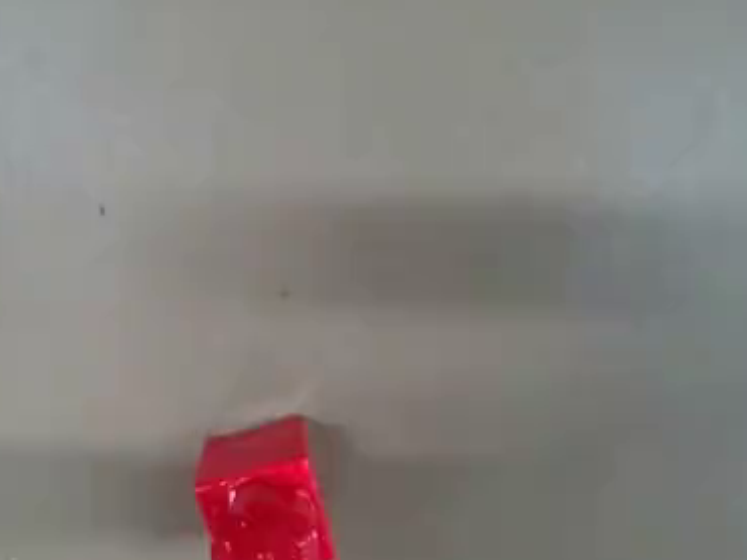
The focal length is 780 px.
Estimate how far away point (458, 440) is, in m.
0.238
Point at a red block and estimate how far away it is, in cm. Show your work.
Position in the image: (256, 474)
Endpoints: (206, 525), (320, 501)
Apparent size = √((320 − 206)² + (525 − 501)²) = 116 px
Physical size ≈ 3.0 cm
Distance from the camera = focal length × physical size ÷ apparent size = 780 × 3.0 ÷ 116 = 20.2 cm
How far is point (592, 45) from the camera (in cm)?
21.5
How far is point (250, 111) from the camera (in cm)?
21.7
